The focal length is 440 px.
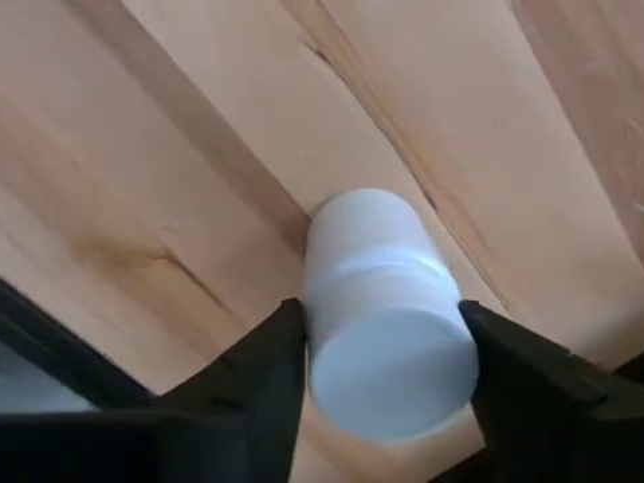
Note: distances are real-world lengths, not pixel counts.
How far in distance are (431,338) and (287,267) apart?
76 mm

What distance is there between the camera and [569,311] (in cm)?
16.2

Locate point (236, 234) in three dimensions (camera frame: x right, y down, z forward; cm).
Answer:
(-2.7, -0.2, 14.5)

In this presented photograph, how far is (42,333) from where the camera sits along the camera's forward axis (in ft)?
0.501

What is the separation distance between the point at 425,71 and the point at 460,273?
0.226ft

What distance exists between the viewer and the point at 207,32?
122 millimetres

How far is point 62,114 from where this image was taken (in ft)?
0.424

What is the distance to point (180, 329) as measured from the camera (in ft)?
0.516

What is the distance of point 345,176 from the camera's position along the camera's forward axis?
0.139 metres

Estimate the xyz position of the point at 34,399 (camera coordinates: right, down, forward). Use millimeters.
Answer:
(-104, 57, 163)

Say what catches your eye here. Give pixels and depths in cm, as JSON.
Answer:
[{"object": "white pill bottle", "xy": [379, 290], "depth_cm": 8.6}]

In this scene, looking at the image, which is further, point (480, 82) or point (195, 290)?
point (195, 290)

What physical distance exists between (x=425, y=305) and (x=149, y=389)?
0.126 m

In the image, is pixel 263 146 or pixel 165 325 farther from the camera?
pixel 165 325

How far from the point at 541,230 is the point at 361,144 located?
0.070 metres

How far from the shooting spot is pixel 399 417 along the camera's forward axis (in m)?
0.088

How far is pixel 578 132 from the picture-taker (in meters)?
0.137

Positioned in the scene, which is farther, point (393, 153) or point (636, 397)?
point (393, 153)
